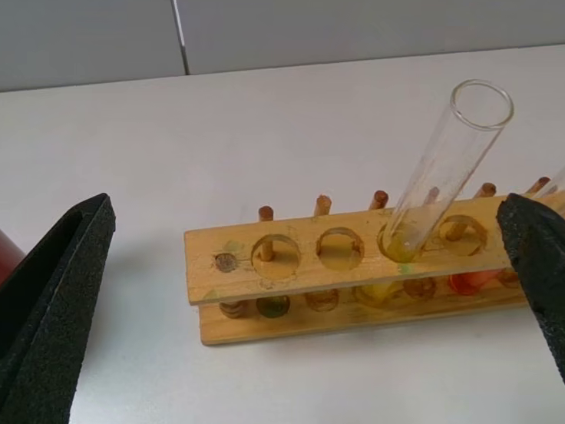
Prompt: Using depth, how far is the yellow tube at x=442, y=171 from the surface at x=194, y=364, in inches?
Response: 7.6

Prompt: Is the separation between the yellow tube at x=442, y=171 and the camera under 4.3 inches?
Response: no

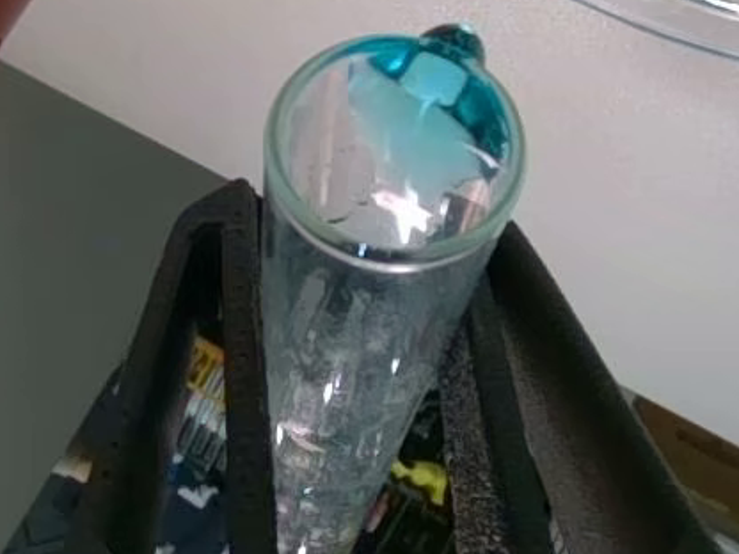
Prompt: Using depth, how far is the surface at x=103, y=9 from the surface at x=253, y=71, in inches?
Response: 2.7

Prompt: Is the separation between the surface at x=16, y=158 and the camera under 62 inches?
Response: yes

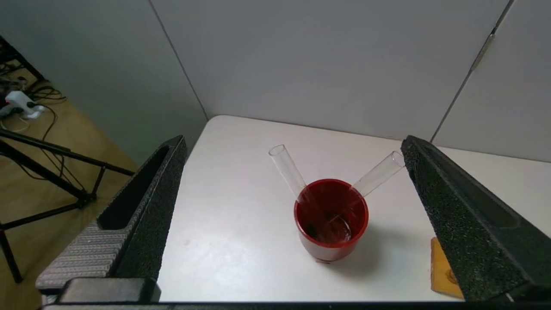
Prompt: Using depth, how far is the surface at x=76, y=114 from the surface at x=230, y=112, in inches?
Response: 74.5

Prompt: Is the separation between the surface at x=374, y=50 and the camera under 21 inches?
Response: yes

